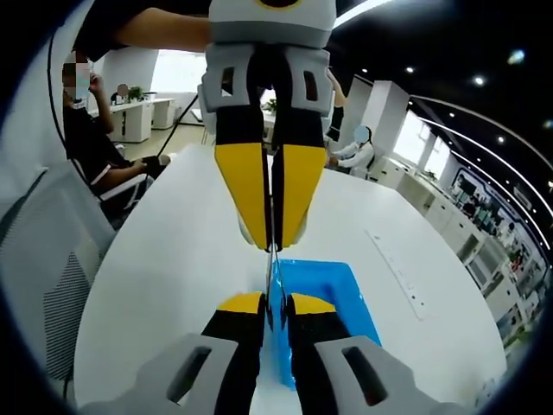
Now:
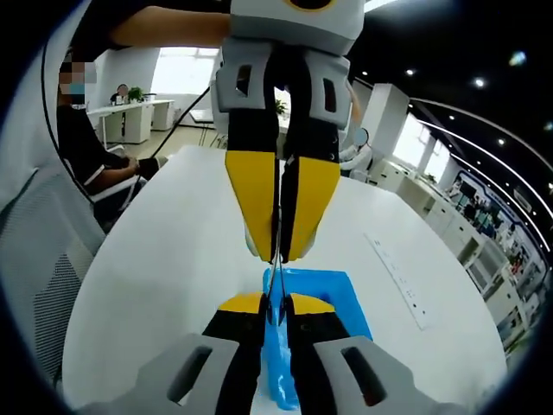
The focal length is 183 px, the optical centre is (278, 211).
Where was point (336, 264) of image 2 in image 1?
[338, 256]
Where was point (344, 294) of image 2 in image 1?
[346, 283]
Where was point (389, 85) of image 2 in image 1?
[389, 82]
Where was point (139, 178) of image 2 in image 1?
[147, 177]
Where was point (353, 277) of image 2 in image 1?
[354, 268]
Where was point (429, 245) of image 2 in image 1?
[428, 240]
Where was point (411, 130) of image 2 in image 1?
[411, 128]
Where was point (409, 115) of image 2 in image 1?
[410, 112]
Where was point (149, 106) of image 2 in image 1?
[150, 105]
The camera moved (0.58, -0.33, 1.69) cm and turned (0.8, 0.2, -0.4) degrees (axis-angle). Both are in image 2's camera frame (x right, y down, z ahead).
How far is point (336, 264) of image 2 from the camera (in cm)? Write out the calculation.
Same point in image 1: (338, 256)
Lens distortion: small
With the camera's turn undone = (338, 256) rotated by (-0.8, -0.2, 0.4) degrees = (337, 259)
Disparity in y = 259 - 264 = -5 px, too small to triangulate
Estimated depth ≈ 32.9 cm
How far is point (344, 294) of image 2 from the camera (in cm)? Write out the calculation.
Same point in image 1: (346, 283)
Lens distortion: too large to triangulate
Estimated depth ≈ 22.5 cm
